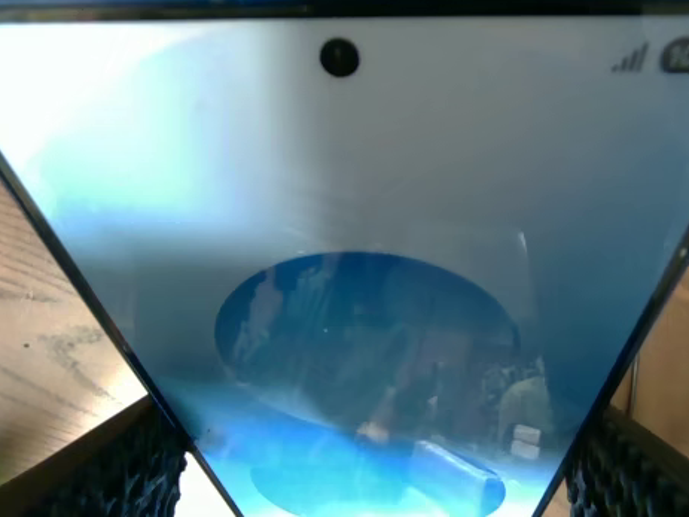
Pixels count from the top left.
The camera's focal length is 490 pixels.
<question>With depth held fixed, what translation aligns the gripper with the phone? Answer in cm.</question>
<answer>0.0 cm to the left, 5.3 cm up.</answer>
